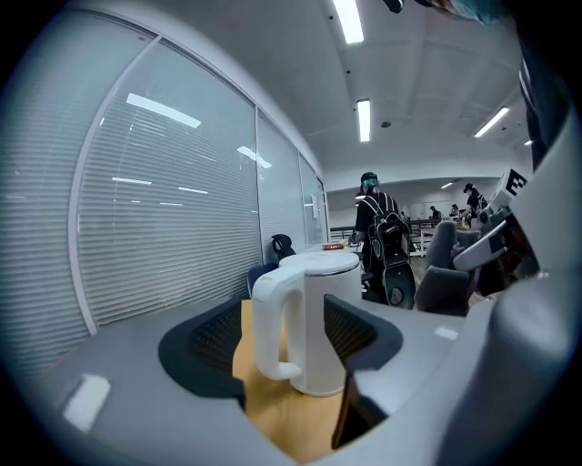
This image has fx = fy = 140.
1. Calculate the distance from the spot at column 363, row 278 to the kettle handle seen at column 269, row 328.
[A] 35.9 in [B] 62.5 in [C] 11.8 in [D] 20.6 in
[A]
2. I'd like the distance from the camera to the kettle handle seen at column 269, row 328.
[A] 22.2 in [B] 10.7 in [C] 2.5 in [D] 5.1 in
[D]
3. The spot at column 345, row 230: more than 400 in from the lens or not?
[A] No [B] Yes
[A]
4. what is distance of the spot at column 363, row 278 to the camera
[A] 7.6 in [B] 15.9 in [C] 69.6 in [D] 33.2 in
[D]
